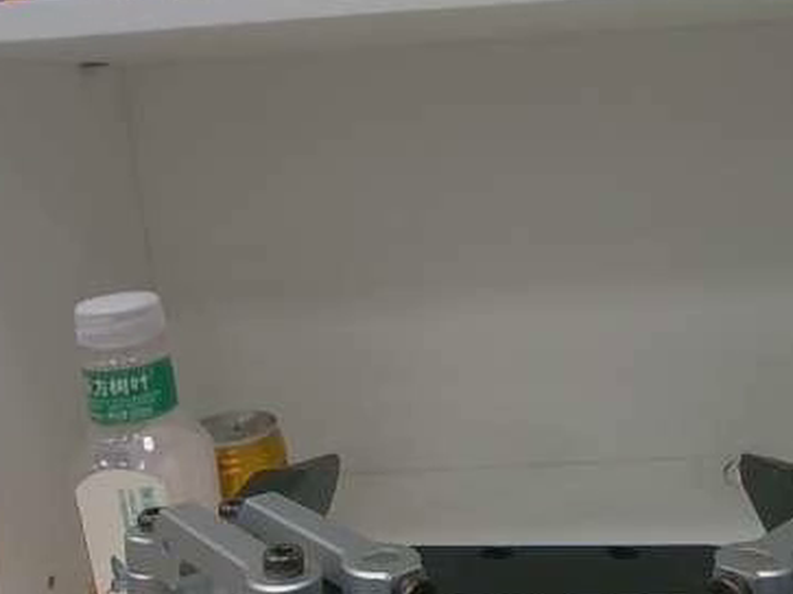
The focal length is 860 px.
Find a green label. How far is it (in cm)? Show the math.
Pixel: (123, 394)
Endpoints: (128, 368), (135, 420)
Size in pixels = √((135 - 128)² + (420 - 368)²) = 52 px
True size ≈ 2.6 cm
Depth = focal length · true size / size in pixels = 860 · 2.6 / 52 = 43.0 cm
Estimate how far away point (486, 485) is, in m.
0.651
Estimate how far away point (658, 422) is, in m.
0.671
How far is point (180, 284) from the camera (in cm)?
66.2
